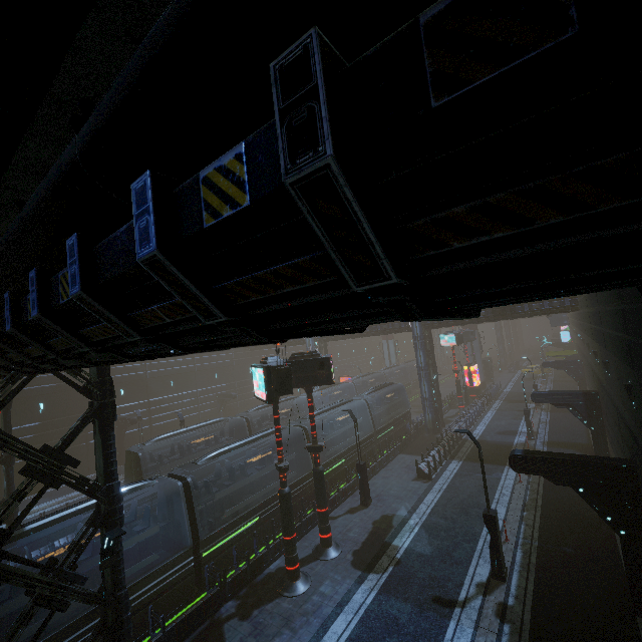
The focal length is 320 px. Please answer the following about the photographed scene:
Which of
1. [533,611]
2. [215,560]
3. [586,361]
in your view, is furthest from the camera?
[586,361]

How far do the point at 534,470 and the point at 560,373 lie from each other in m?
54.6

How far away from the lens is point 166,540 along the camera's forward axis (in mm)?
14938

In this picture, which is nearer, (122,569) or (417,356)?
(122,569)

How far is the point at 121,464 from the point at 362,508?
26.9 meters

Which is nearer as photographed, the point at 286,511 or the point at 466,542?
the point at 286,511

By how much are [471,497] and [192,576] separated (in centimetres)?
1525

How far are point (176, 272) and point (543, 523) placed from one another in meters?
20.7

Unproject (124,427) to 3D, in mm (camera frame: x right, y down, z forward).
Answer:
(-19722, 10744, 32281)

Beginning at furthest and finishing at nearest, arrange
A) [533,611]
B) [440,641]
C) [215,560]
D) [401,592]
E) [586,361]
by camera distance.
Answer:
[586,361] > [215,560] > [401,592] > [533,611] > [440,641]

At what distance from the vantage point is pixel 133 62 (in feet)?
6.07

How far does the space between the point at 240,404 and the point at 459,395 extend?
29102 mm

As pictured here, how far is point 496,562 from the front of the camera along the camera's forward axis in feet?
41.0

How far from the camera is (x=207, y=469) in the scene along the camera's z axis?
24.4 m

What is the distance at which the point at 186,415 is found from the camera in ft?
129

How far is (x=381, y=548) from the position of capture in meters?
15.2

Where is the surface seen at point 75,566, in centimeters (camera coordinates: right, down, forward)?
(-682, 682, 893)

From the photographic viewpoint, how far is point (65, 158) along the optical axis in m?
2.55

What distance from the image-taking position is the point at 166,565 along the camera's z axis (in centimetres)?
1271

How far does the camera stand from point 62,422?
97.5ft

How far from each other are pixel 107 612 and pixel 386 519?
42.9ft

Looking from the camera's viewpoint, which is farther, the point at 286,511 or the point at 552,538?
the point at 552,538

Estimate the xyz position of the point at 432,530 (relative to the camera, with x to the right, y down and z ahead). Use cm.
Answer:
(563, 1053, 1616)
